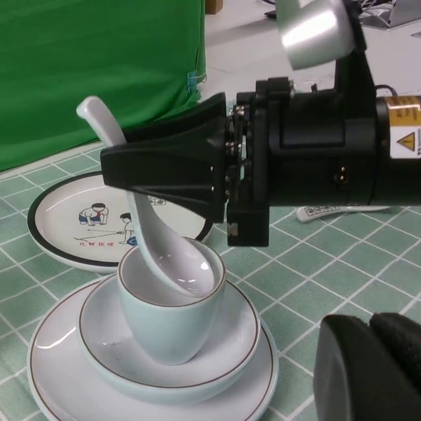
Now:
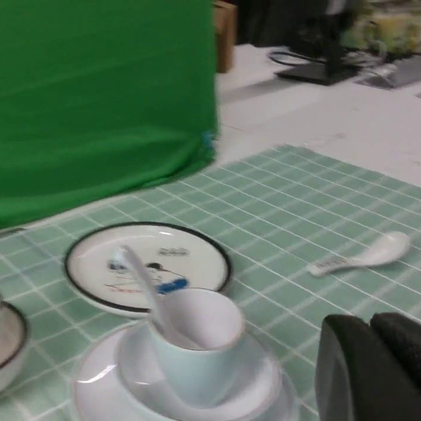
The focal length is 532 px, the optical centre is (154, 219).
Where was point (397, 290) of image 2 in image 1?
[390, 233]
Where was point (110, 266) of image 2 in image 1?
[81, 218]
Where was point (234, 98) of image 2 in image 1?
[221, 40]
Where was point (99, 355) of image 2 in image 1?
[61, 317]
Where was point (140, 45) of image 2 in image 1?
out of view
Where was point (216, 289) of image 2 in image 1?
[195, 237]
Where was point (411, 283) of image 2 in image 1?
[405, 227]
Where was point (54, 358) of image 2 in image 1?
[13, 321]
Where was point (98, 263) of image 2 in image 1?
[67, 215]
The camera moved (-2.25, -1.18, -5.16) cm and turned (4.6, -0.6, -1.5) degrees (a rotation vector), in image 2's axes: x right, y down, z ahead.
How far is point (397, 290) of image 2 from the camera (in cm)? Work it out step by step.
In image 1: (390, 233)
Lens distortion: small
Without the rotation = (390, 233) rotated by (-4.6, 0.6, 1.5) degrees = (397, 282)
Parallax in y = 282 - 290 = -8 px, too small to triangulate
Depth ~ 61.1 cm
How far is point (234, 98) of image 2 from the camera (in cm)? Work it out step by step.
In image 1: (221, 40)
Lens distortion: small
Without the rotation = (221, 40) rotated by (-4.6, 0.6, 1.5) degrees = (229, 88)
Parallax in y = 88 - 98 = -10 px
Pixels from centre = 88 - 219 = -131 px
Depth = (focal length * move down - pixels from centre * move ahead) / parallax = (532 * (-1.18) - (-131) * (-5.16)) / (-10) = (-627.76 - 675.96) / (-10) = -1303.72 / (-10) = 130.4 cm
